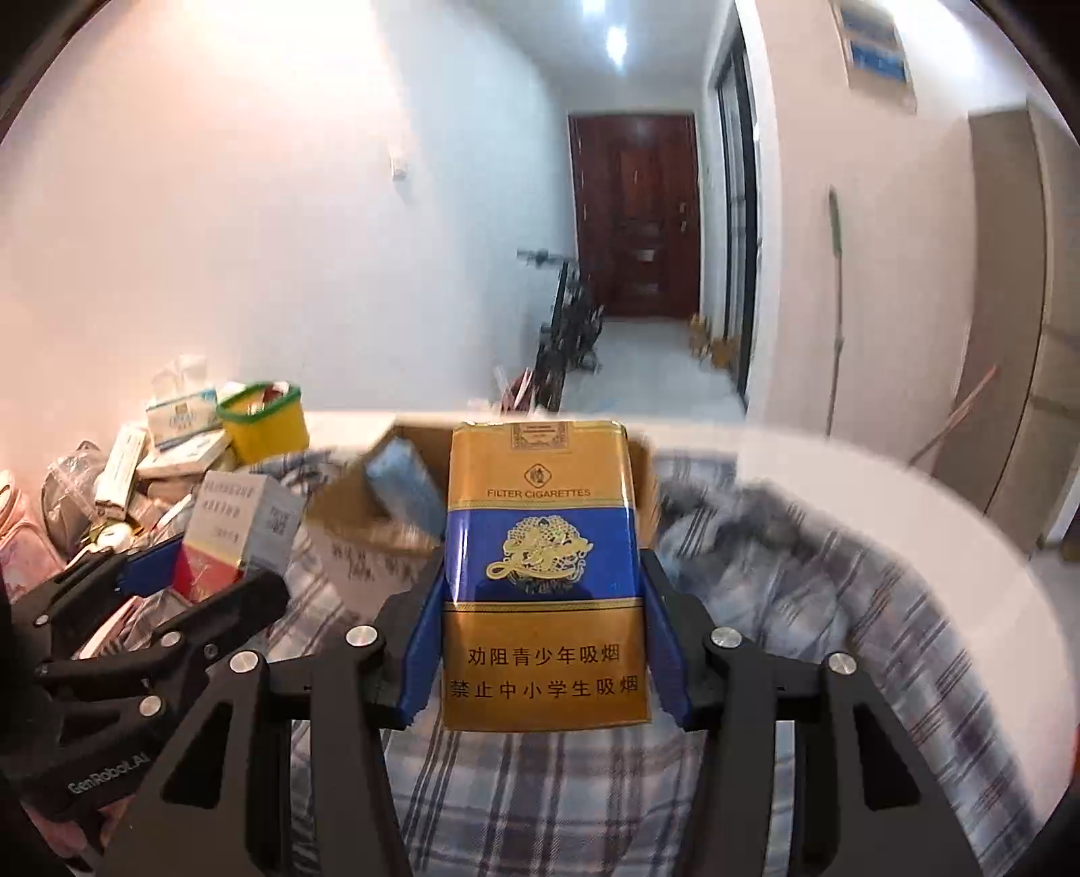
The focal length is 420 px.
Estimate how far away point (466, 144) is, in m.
1.481
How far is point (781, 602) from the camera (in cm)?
23.8
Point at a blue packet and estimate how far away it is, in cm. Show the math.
Position in the image: (399, 485)
Edge pixels: (384, 509), (433, 480)
Size in the image = sqrt((433 - 384)^2 + (509 - 480)^2) = 57 px
Physical size: about 4.4 cm
Distance from the camera = focal length * physical size / size in the image = 420 * 4.4 / 57 = 32.4 cm
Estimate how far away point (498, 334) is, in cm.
208.7
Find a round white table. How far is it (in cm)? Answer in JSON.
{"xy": [878, 485], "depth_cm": 35.7}
